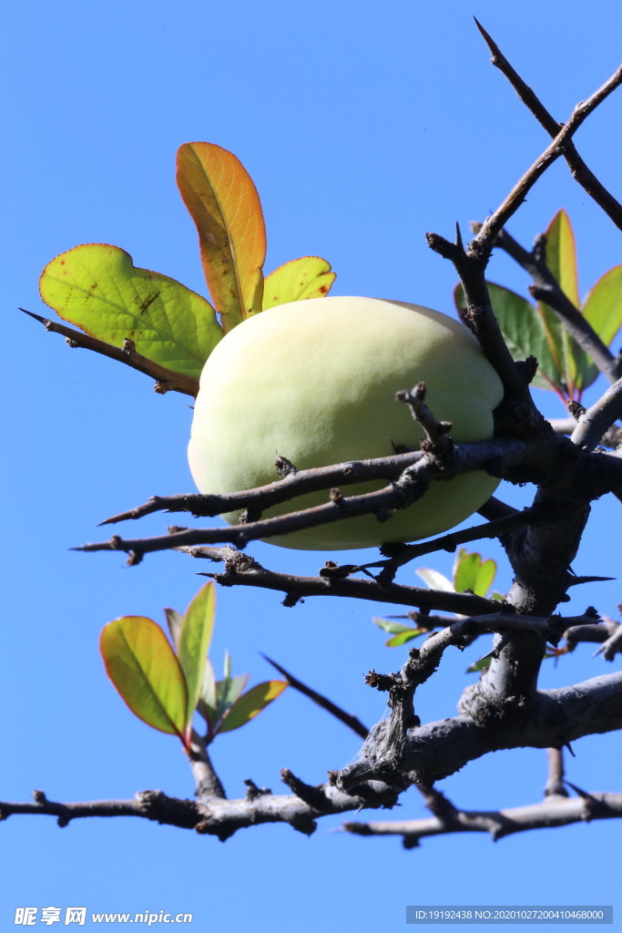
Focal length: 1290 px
Which one is more distant from the lens: the pale green fruit at [340, 406] or the orange-tinged leaf at [226, 227]?
the orange-tinged leaf
Is the breadth of the pale green fruit at [340, 406] smaller than 4 centimetres?
no
Distance of the thin twig at [122, 356] from the lens? Answer in cm. A rough figure will do.
31 centimetres
